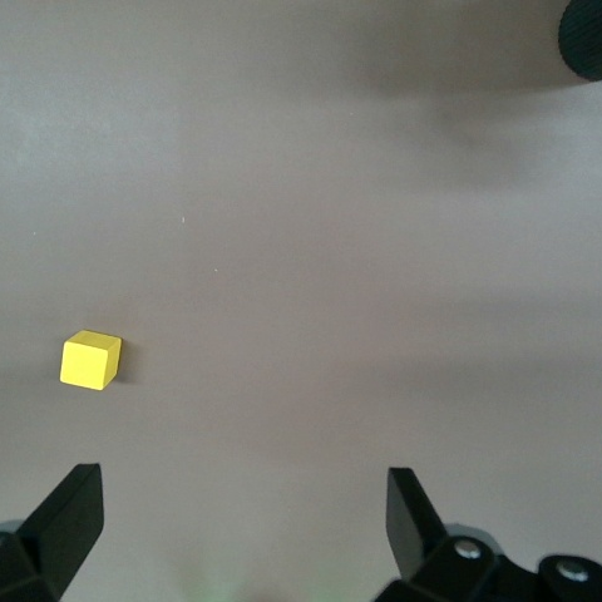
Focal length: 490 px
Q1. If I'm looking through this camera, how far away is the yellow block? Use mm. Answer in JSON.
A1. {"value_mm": 538}

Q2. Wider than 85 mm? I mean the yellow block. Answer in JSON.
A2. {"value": false}

